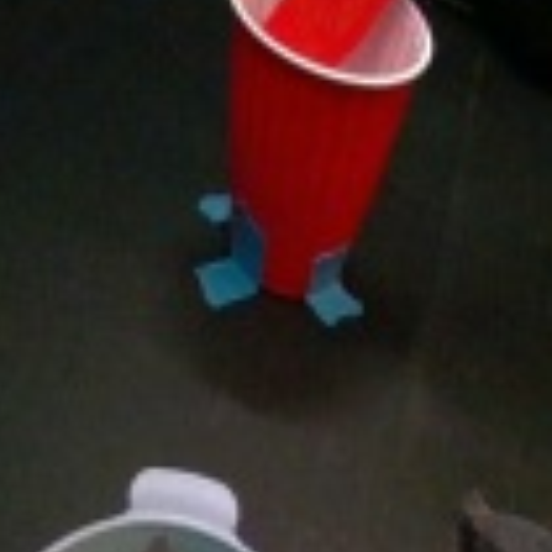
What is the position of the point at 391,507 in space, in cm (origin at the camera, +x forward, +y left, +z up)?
(39.7, -5.7, -8.5)

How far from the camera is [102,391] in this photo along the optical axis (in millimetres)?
406

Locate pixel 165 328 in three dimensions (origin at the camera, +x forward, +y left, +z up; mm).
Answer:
(440, 58, -22)

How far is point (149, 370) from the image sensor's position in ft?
1.378

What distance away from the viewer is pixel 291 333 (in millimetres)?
457

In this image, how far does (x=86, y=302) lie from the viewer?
1.448 feet

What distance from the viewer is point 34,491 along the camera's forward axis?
0.364m

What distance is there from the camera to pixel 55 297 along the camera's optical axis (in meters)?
0.438

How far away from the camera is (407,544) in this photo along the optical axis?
38.6 centimetres

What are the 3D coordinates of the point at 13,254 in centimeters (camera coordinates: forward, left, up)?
(45.0, 14.0, 0.7)

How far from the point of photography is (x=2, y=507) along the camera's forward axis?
356 mm

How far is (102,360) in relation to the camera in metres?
0.419
